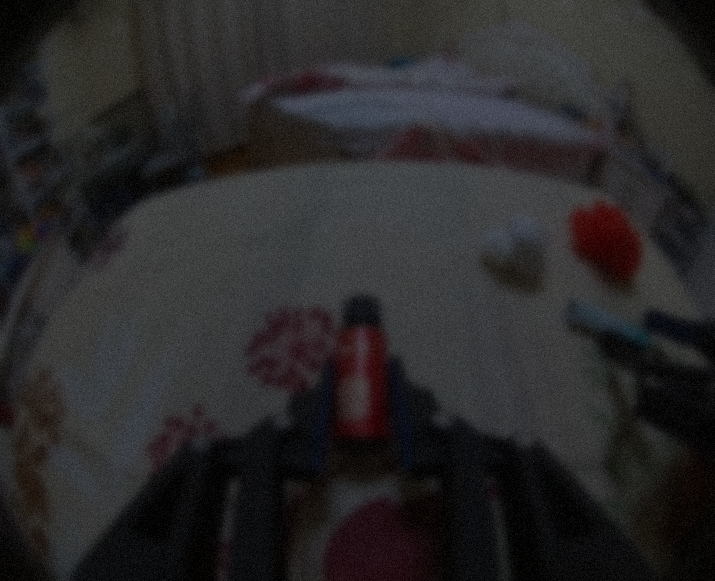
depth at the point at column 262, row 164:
1719 millimeters
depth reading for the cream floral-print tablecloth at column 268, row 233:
213 millimeters
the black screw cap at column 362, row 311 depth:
126 millimeters
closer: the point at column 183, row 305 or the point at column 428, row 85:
the point at column 183, row 305
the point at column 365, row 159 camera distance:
527 millimeters
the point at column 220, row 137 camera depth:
2014 millimeters
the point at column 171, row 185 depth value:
1588 millimeters
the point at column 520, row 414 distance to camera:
111 millimeters
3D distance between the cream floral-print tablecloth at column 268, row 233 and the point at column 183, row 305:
91 millimeters
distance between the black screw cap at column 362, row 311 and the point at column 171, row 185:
2243 millimeters
